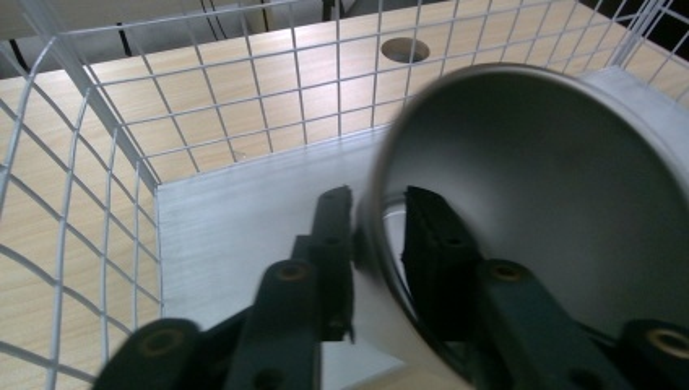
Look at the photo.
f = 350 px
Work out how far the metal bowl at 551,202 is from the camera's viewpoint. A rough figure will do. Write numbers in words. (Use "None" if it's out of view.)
six inches
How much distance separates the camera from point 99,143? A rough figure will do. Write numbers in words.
eleven inches
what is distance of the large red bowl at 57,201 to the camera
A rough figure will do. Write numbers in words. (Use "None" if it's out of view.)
None
